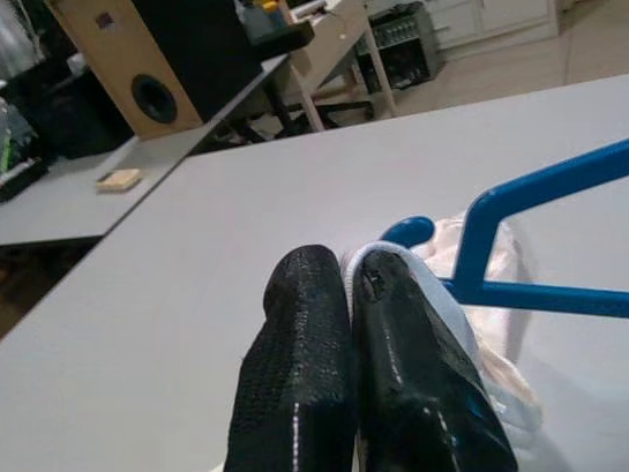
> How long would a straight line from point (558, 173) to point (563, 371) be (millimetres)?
181 millimetres
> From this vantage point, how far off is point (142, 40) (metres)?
0.876 metres
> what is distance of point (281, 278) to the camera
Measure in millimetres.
86 millimetres
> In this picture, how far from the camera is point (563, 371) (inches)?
10.0 inches
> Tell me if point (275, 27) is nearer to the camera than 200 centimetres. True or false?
true
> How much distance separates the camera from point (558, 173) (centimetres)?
11.5 centimetres
